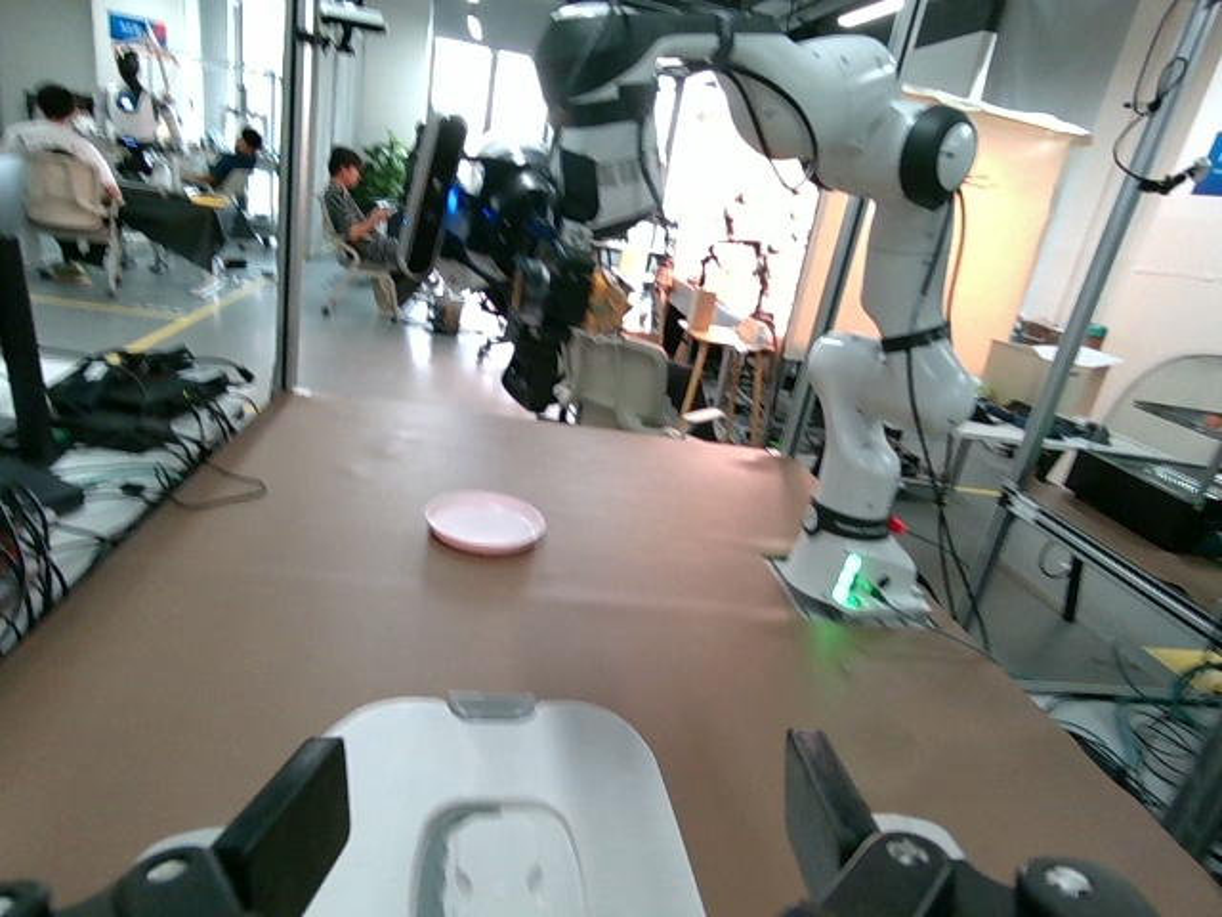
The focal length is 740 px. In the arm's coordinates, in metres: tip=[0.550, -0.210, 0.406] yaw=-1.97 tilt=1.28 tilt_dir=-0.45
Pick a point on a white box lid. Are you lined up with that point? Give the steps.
White box lid: at (514, 801)
Going straight down, the gripper lands: below the picture
Error right in the picture ≈ -0.014 m
Error up in the picture ≈ 0.241 m
Picture right, in the arm's axes = (cos(yaw), sin(yaw)) = (cos(-1.97), sin(-1.97)) = (-0.389, -0.921)
Picture up, in the arm's axes = (-sin(yaw), cos(yaw)) = (0.921, -0.389)
Move = error right · picture right + error up · picture up = -0.014 · (-0.389, -0.921) + 0.241 · (0.921, -0.389) = (0.227, -0.081) m
New position = tip + move = (0.550, -0.210) + (0.227, -0.081) = (0.777, -0.291) m
Distance to move = √(0.227² + (-0.081)²) = 0.241 m
Lined up (within 0.02 m)? 0.241 ≥ 0.02, so no
